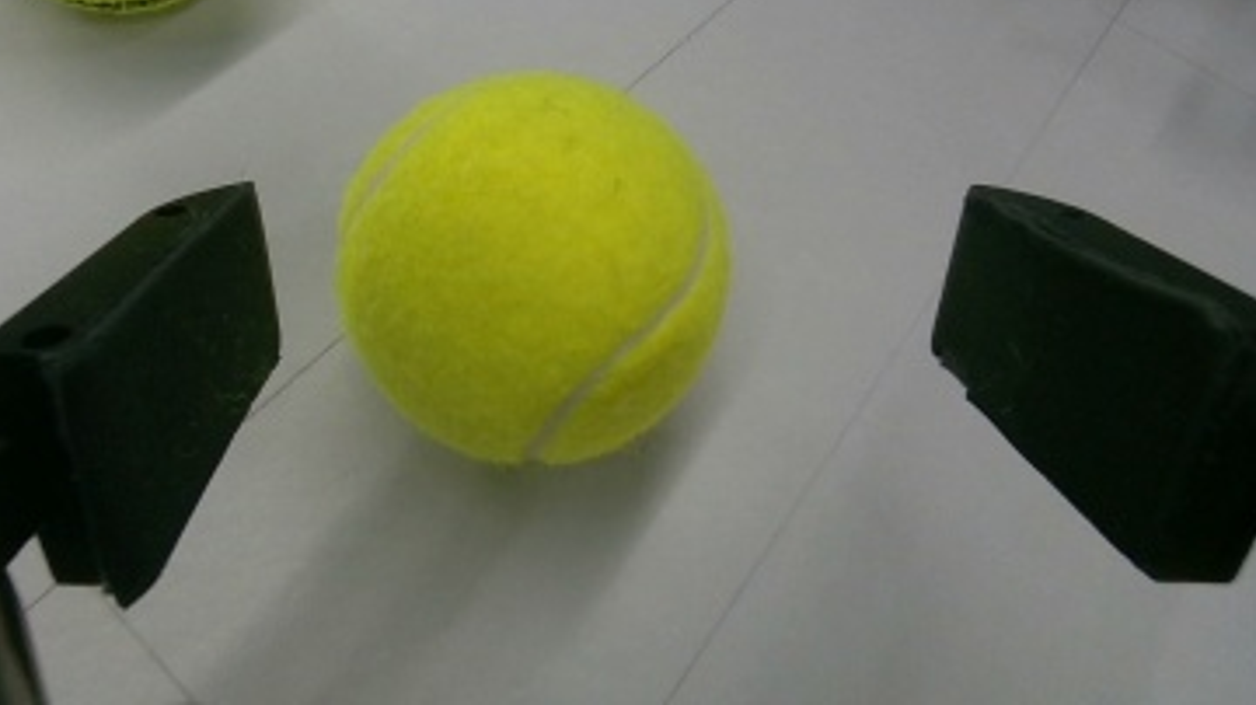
(1) Measured side to side, is the tennis ball at [535, 228] larger than 10 cm?
A. No B. Yes
Solution: A. No
